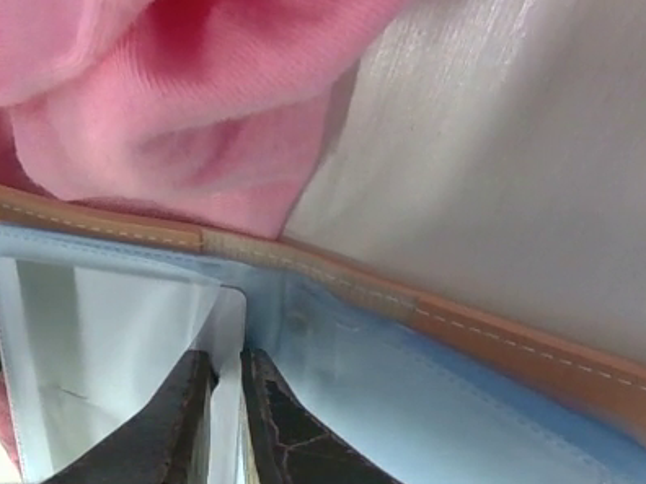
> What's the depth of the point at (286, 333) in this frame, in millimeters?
140
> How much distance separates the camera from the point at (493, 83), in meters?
0.108
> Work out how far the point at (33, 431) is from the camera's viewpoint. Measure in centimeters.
16.5
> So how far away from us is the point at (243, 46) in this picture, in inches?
3.4
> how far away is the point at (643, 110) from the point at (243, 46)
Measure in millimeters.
55
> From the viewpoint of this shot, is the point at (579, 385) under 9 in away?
Yes
